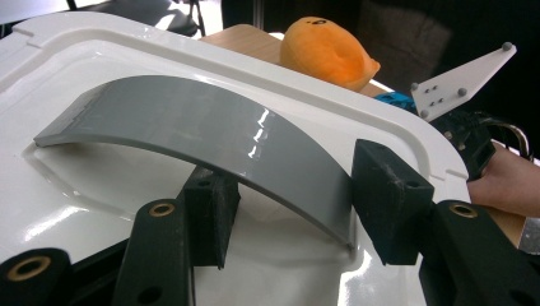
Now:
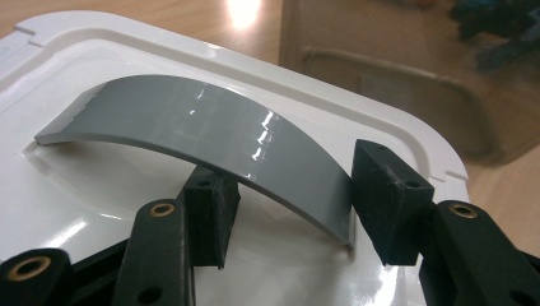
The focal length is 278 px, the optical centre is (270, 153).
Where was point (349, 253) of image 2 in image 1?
moved
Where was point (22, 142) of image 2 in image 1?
moved
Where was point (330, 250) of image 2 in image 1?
moved
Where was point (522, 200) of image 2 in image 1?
out of view
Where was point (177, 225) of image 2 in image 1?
on the gripper
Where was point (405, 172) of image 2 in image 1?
on the gripper
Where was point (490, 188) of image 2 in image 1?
out of view
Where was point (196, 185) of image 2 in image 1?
on the gripper
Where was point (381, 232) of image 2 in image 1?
on the gripper
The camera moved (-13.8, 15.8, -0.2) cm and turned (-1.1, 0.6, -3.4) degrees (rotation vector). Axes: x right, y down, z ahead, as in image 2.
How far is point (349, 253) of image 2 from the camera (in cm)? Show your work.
Same point in image 1: it moved, so can't triangulate
Depth by eye: about 9.5 cm
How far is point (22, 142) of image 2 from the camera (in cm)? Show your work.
Same point in image 1: it moved, so can't triangulate
Depth by eye: about 9.4 cm
